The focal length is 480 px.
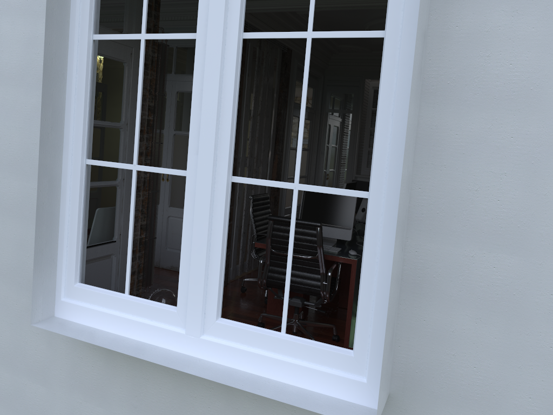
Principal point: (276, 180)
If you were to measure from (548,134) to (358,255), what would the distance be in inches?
94.5

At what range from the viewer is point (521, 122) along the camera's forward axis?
5.08ft

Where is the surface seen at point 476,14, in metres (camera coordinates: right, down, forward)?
(0.66, -0.55, 1.59)

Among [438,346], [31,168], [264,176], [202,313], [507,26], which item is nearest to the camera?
[507,26]

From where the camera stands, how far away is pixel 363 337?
165 cm

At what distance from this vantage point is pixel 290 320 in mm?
3860

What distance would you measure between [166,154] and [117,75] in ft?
6.92

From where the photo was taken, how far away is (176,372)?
210 centimetres

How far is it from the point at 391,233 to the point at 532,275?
468mm

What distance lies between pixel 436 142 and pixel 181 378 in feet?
4.79

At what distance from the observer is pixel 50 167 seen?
2.08m

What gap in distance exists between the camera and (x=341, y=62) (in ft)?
23.9

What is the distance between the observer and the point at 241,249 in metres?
5.50

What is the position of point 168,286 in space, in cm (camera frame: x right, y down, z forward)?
(-112, 110, 496)

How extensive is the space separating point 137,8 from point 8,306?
224 centimetres

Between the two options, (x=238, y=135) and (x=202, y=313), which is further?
(x=238, y=135)

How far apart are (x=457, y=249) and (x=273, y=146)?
450cm

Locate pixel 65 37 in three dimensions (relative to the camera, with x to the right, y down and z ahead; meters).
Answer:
(-0.92, -0.62, 2.08)

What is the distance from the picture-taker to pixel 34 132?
7.83 ft

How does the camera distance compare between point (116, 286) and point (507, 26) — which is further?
point (116, 286)

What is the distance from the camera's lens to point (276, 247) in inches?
144

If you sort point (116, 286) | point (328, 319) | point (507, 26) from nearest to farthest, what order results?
point (507, 26)
point (116, 286)
point (328, 319)
